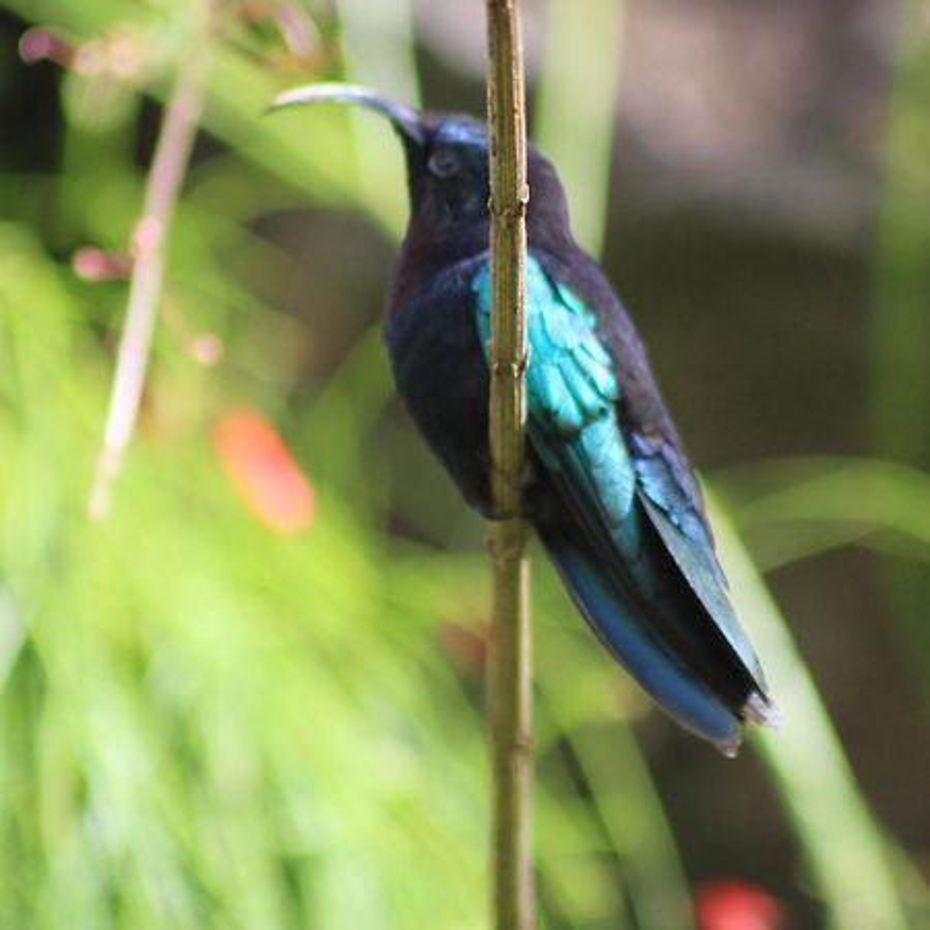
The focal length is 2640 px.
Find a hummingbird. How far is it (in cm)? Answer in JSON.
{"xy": [571, 420], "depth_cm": 36.5}
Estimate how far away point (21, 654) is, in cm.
45.7
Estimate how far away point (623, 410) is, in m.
0.374
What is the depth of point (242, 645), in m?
0.476
